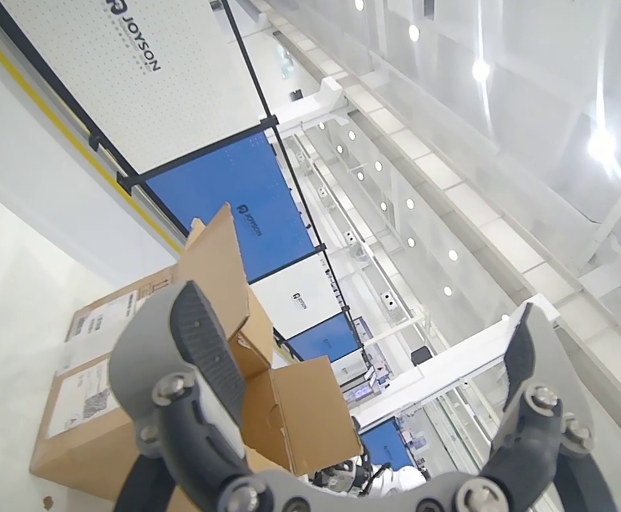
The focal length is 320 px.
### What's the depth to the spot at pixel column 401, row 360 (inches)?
roughly 256.3 in

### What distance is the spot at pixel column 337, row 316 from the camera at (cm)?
roughly 459.4 cm

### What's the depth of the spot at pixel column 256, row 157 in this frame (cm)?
roughly 271.0 cm

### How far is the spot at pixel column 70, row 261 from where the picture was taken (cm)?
roughly 53.7 cm

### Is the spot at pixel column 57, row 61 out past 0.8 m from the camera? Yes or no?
yes

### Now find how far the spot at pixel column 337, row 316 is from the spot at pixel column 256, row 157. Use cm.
roughly 263.8 cm

